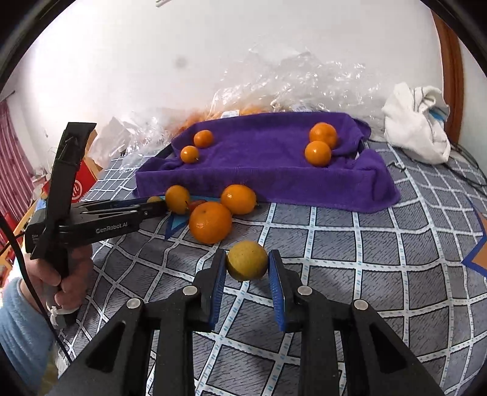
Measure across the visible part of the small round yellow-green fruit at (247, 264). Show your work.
Physical span ≈ 2.4 cm
Edge pixels: (244, 241), (249, 280)
Span in pixels = sqrt((249 - 244)^2 + (280 - 241)^2) = 39 px
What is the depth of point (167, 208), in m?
0.223
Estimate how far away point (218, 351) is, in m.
0.097
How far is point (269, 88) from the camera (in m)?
0.400
